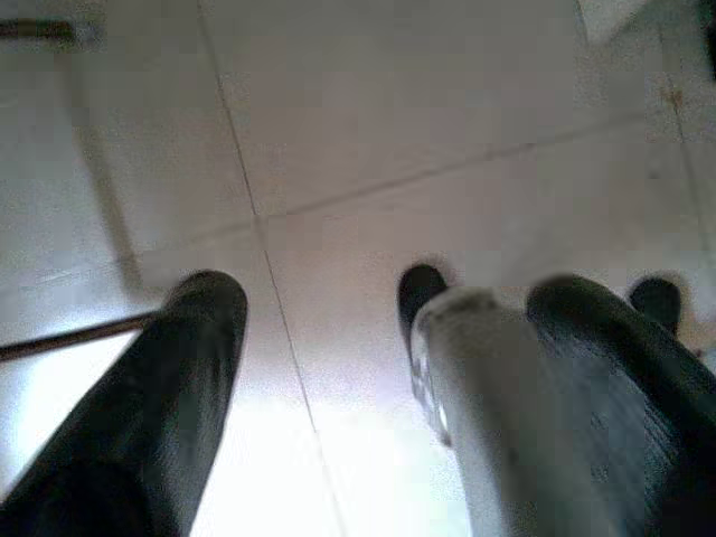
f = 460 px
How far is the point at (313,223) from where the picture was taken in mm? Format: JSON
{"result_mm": 624}
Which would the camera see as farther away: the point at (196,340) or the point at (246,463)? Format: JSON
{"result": "point at (246,463)"}
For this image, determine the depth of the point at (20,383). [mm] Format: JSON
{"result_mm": 648}
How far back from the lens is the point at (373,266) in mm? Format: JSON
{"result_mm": 623}
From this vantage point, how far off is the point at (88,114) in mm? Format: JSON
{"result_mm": 621}
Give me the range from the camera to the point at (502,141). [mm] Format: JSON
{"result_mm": 605}
